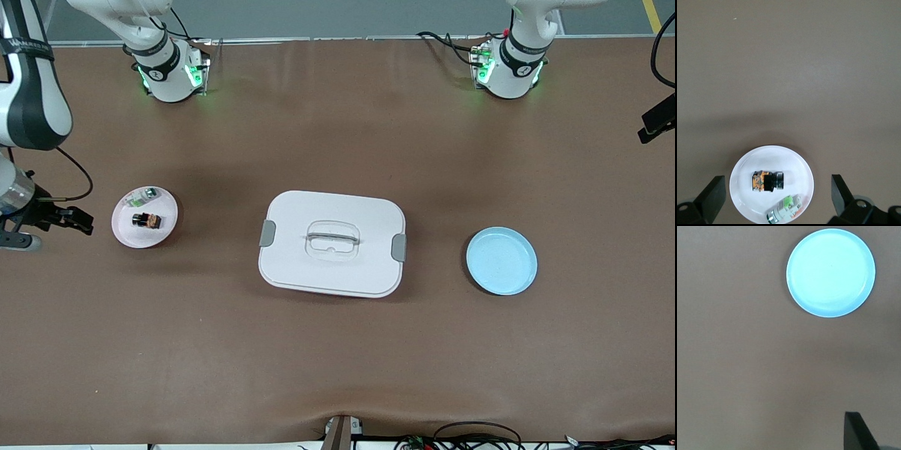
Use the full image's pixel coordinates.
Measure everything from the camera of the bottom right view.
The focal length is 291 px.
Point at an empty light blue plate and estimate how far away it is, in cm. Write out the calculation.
Location: (831, 271)
Opposite edges: (786, 273), (875, 273)
Size in pixels = 875 - 786 = 89 px
Physical size: about 18.6 cm
Distance from the camera = focal length * physical size / size in pixels = 291 * 18.6 / 89 = 60.8 cm
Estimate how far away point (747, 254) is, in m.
0.63
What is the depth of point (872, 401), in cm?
68.3
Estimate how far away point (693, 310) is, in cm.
65.9
